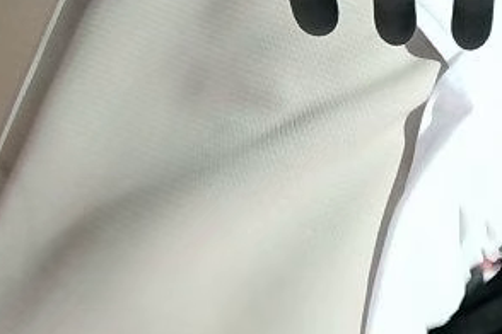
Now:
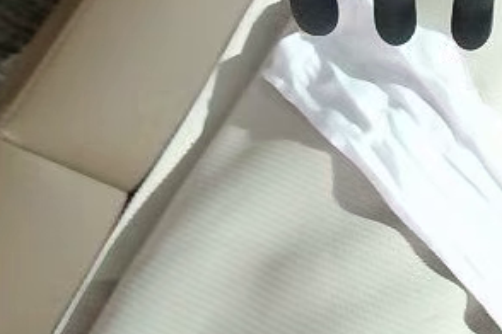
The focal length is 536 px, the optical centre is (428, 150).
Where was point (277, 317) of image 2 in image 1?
[226, 42]
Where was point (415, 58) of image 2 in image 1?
out of view
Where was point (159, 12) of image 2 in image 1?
out of view
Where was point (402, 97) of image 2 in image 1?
out of view
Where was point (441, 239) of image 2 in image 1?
out of view
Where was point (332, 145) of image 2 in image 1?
out of view
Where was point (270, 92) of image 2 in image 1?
out of view
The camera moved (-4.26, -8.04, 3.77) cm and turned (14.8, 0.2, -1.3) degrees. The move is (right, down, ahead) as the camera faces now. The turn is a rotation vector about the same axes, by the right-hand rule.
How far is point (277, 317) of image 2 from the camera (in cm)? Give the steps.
Same point in image 1: (226, 42)
Lens distortion: small
Without the rotation = (226, 42) rotated by (-14.8, -0.2, 1.3) degrees = (229, 177)
Parallax in y = 177 - 317 = -140 px
Pixels from centre = 177 - 150 = 27 px
Depth = (focal length * move down - pixels from centre * move ahead) / parallax = (536 * (-8.04) - 27 * 3.77) / (-140) = (-4309.44 - 101.79) / (-140) = -4411.23 / (-140) = 31.5 cm
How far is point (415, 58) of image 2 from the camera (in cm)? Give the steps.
Same point in image 1: out of view, so can't triangulate
Estimated depth: about 35.6 cm
